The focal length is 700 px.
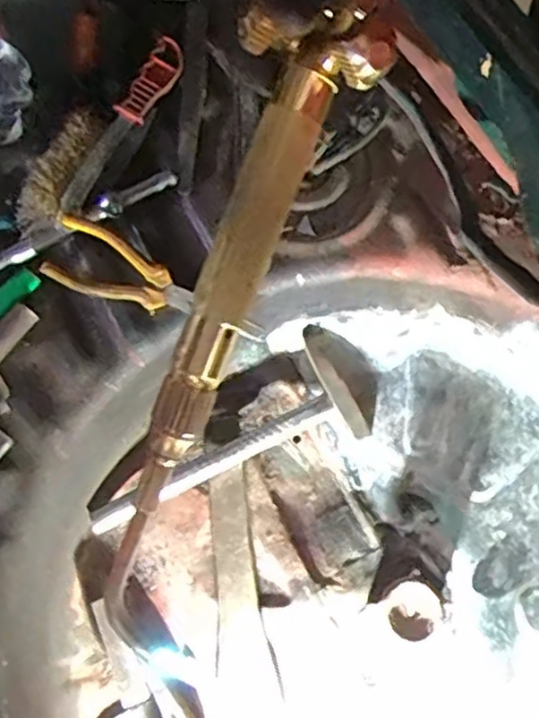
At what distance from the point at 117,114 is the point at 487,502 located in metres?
0.52

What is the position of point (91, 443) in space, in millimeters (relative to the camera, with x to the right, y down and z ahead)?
(-160, 76, 646)

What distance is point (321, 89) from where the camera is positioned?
0.31 metres

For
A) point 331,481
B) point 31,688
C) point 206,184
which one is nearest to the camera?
point 31,688

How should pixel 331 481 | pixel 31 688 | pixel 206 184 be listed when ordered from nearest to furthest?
pixel 31 688 → pixel 206 184 → pixel 331 481

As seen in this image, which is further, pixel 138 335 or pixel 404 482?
pixel 404 482

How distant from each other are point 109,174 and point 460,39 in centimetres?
35.0

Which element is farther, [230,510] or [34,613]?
[230,510]

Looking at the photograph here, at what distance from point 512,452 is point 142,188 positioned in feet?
1.46

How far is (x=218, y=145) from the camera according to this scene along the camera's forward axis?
0.66 m

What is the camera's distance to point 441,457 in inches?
28.05

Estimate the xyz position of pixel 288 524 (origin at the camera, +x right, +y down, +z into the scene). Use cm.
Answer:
(2.0, 16.4, 70.6)

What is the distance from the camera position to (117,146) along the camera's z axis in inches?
25.49

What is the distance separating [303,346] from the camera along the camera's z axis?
746 mm

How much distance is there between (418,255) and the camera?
62.3 centimetres

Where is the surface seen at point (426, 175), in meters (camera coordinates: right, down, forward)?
(0.147, -0.172, 0.647)

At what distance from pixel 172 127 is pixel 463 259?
0.30m

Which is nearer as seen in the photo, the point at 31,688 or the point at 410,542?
the point at 31,688

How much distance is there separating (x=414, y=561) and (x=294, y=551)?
0.379 ft

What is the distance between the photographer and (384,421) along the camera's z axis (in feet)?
2.37

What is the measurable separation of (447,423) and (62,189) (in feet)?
1.43

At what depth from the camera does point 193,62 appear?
669 mm

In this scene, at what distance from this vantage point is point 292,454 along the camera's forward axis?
29.10 inches
